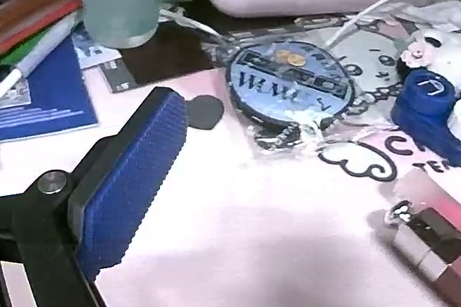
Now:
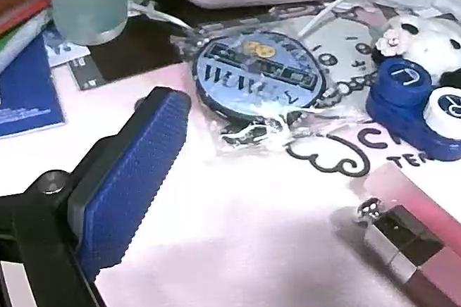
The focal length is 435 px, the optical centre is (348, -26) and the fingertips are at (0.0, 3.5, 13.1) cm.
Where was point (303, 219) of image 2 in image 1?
[337, 220]
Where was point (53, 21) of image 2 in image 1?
[83, 23]
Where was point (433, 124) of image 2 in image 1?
[457, 132]
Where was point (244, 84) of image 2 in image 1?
[278, 91]
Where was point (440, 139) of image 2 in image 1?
out of view
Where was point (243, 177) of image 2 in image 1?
[278, 180]
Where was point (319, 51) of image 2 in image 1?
[345, 61]
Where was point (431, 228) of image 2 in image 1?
[459, 229]
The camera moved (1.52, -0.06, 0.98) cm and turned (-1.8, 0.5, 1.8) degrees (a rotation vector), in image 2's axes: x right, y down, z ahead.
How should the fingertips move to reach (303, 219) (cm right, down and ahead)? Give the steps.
Same point in image 1: (337, 220)
Lens distortion: too large to triangulate
Depth by eye ≈ 15.8 cm
Right of the camera ≈ -1.8 cm
Down from the camera ≈ 10.1 cm
From the fingertips = (right, down, depth) - fingertips = (-1.8, 10.1, 15.8) - (0.0, 3.5, 13.1) = (-1.8, 6.6, 2.7) cm
Would closing now pinch that exact spot? no
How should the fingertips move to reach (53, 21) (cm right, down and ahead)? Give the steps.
Same point in image 1: (83, 23)
Lens distortion: too large to triangulate
Depth by eye ≈ 20.9 cm
Right of the camera ≈ -17.1 cm
Down from the camera ≈ 2.7 cm
From the fingertips = (right, down, depth) - fingertips = (-17.1, 2.7, 20.9) - (0.0, 3.5, 13.1) = (-17.1, -0.8, 7.8) cm
Would closing now pinch that exact spot? no
